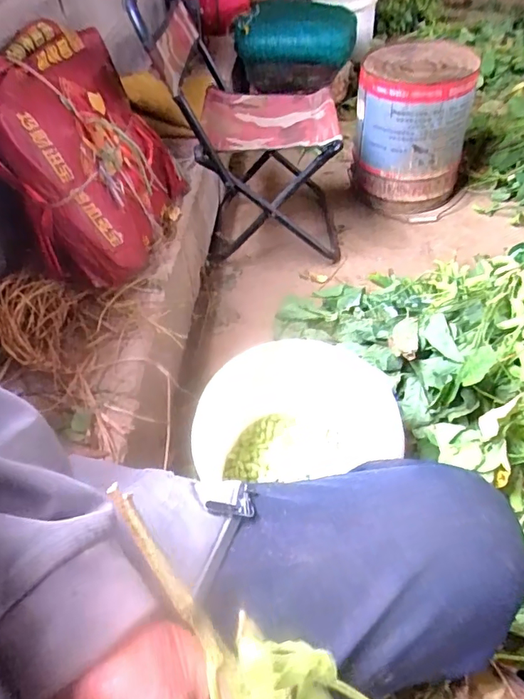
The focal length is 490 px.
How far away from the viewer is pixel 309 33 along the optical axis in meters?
1.542

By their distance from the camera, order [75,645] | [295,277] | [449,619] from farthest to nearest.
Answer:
[295,277]
[449,619]
[75,645]

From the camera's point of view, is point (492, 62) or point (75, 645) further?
point (492, 62)

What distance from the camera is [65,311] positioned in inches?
30.77

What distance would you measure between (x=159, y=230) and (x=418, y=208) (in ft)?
2.613

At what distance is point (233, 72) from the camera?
1.806m

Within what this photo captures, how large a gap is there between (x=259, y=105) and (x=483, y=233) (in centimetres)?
68.0

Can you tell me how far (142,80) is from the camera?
1.279 m

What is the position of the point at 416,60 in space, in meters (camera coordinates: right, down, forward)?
(0.426, -0.798, 1.342)

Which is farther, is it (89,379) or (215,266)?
(215,266)

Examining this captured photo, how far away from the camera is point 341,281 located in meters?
1.167

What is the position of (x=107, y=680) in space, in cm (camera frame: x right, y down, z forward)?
(-6.6, 14.1, 20.7)

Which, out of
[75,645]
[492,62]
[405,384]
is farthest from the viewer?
[492,62]

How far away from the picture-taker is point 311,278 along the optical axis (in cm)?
119.1

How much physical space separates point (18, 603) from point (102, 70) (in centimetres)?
99.7

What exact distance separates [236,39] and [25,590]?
193.8 cm

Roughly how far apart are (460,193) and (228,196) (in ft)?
2.282

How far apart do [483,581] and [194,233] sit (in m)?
0.934

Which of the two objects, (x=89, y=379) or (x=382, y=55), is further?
(x=382, y=55)

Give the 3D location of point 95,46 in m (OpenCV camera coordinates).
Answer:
(-0.310, -0.565, 0.905)

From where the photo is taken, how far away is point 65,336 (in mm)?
795

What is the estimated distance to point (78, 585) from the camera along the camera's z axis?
22.0cm

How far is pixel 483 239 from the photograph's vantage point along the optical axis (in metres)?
1.301
